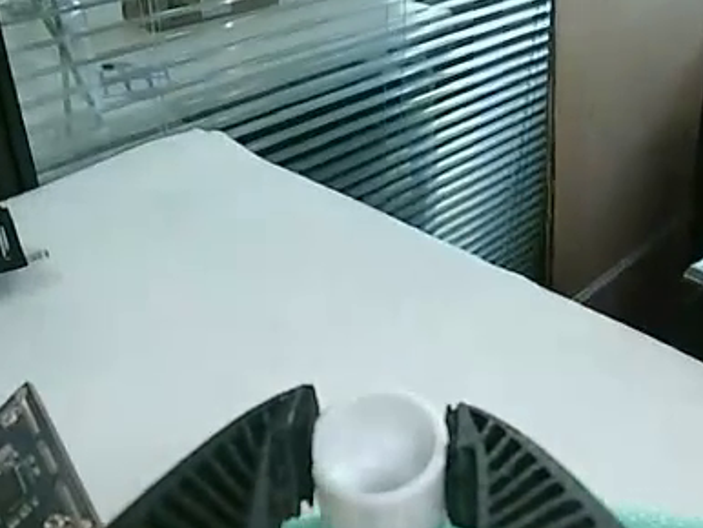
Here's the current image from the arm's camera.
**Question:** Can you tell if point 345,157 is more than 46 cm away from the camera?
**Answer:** yes

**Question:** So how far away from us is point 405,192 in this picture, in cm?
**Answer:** around 105.7 cm

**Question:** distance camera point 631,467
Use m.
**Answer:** around 0.414 m

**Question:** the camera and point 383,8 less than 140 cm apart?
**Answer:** yes

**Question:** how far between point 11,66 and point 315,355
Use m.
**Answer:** around 0.363 m

